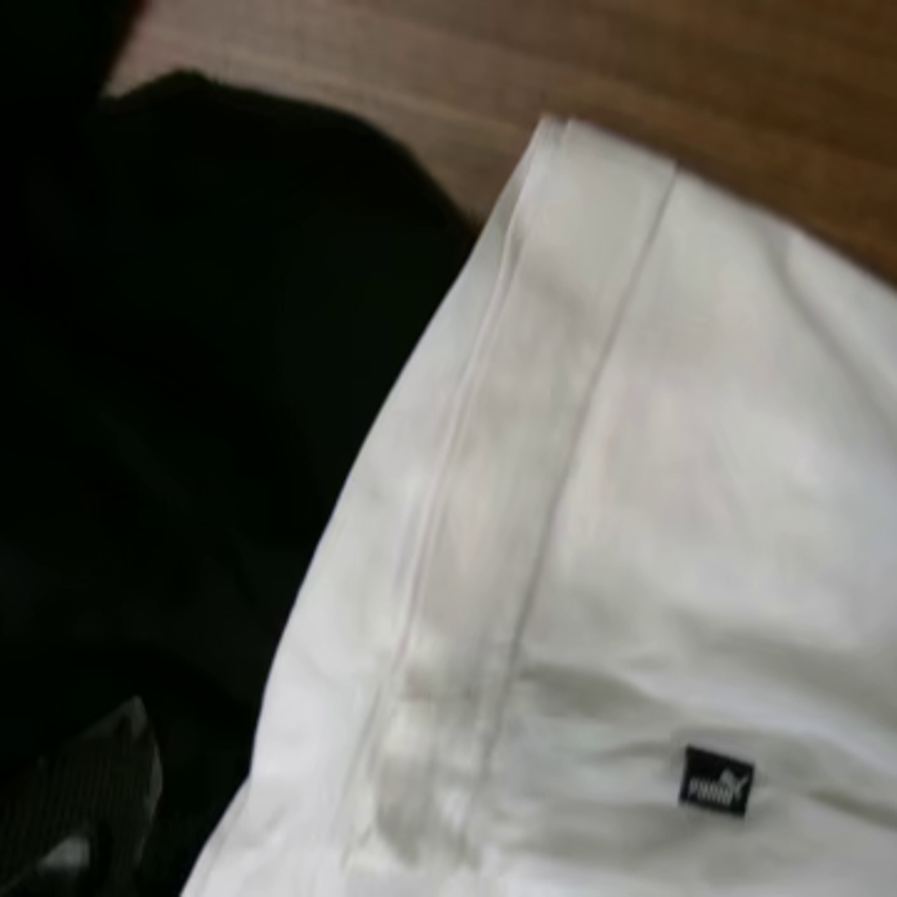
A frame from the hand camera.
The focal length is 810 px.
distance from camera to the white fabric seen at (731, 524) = 191 mm
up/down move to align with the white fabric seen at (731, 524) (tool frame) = 28 mm down
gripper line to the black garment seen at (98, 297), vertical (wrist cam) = 27 mm up
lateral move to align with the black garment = 93 mm left
